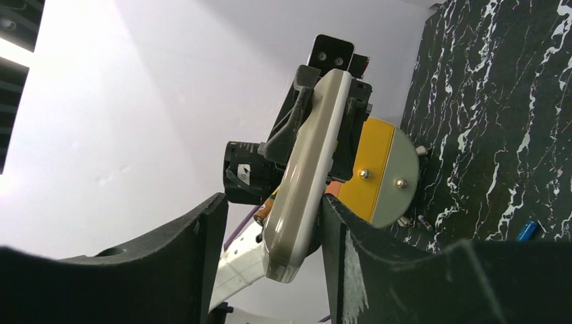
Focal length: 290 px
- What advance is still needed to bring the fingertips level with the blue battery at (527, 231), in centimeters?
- 8.1 cm.
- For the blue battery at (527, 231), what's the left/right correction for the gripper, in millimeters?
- 308 mm right.
